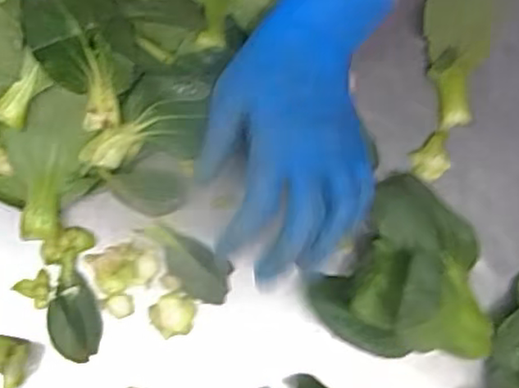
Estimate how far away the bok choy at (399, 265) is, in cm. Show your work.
Opposite edges: (399, 172), (399, 356)
Physical span ≈ 11.2 cm
Apparent span = 356 - 172 = 184 px
Focal length ≈ 630 px
Depth = focal length * physical span / apparent span = 630 * 11.2 / 184 = 38.3 cm
